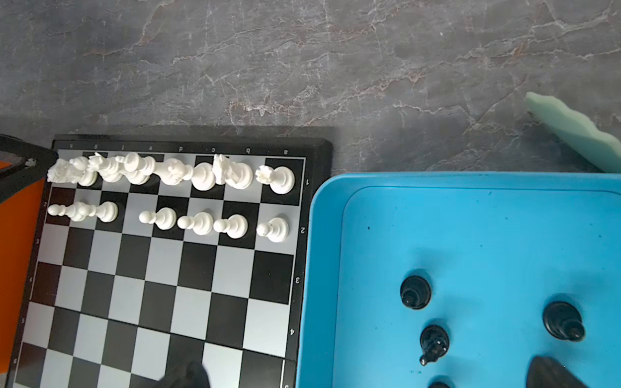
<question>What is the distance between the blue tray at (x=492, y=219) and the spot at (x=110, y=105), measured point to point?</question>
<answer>approx. 14 inches</answer>
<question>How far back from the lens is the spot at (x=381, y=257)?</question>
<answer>approx. 9 inches</answer>
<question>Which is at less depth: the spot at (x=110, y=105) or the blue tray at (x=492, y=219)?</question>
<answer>the blue tray at (x=492, y=219)</answer>
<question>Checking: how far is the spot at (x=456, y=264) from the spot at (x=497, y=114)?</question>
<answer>approx. 4 inches</answer>
